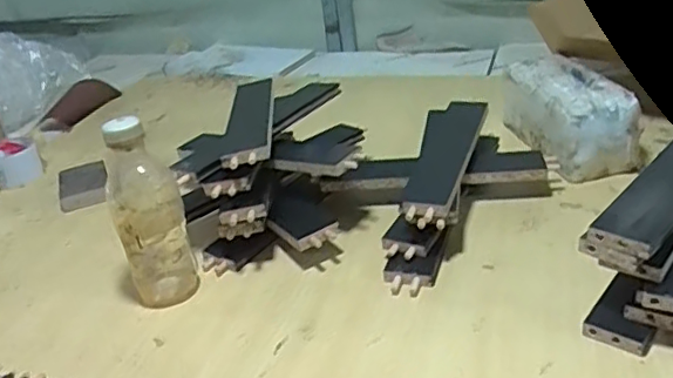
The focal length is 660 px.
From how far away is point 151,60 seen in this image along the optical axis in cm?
157.7

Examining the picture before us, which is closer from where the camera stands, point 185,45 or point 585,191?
point 585,191

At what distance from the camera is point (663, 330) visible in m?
0.596

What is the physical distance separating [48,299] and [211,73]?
0.814 m

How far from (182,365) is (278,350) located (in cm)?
9.6

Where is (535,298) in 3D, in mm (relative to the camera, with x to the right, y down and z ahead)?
(204, 113, 674)

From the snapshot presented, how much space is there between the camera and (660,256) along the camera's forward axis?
58.1cm

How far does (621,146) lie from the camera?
0.852 m

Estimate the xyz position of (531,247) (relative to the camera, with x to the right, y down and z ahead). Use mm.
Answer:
(224, 67, 753)

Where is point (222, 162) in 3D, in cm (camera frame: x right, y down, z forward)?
(-12.9, -3.0, 74.2)

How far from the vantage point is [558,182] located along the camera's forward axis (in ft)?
2.858

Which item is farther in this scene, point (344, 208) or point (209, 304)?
point (344, 208)

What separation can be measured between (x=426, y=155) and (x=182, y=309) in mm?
366

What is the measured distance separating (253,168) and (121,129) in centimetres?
15.1

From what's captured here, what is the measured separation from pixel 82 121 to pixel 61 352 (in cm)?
67.1

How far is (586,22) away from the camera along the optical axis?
1.001 m

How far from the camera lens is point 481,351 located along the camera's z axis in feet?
2.036

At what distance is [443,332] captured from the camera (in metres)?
0.648

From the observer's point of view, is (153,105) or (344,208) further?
(153,105)

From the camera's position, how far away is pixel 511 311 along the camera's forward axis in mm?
666

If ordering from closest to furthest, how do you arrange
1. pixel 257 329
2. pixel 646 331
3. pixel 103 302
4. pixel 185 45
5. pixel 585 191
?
pixel 646 331 < pixel 257 329 < pixel 103 302 < pixel 585 191 < pixel 185 45

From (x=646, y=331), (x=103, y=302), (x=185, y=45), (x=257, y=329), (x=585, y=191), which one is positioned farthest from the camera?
(x=185, y=45)

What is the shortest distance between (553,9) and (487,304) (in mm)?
528
